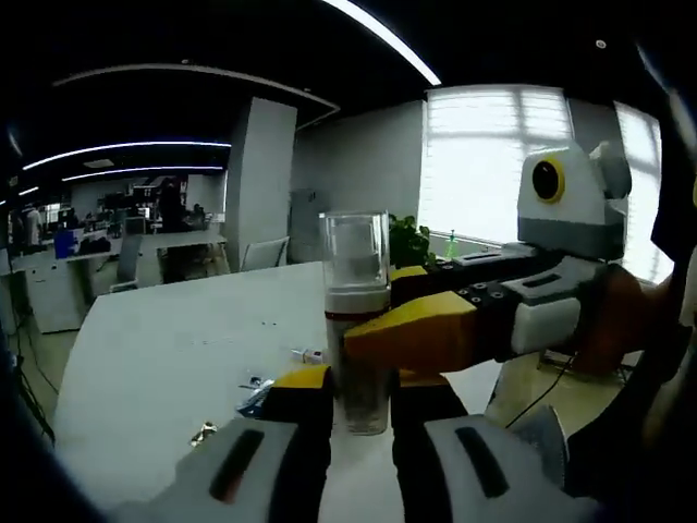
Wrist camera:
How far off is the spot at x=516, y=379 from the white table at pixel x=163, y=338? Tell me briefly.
Somewhere around 2.20 m.

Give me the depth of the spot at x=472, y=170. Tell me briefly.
Somewhere near 2.06 m.

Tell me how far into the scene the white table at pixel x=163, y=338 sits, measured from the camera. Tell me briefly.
0.46 m.

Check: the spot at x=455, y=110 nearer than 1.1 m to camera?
No

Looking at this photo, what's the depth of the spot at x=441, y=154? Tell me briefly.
Roughly 2.27 m from the viewpoint.

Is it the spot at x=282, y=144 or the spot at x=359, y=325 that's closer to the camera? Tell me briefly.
The spot at x=359, y=325 is nearer the lens.

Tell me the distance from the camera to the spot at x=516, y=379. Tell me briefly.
Approximately 1.33 m.

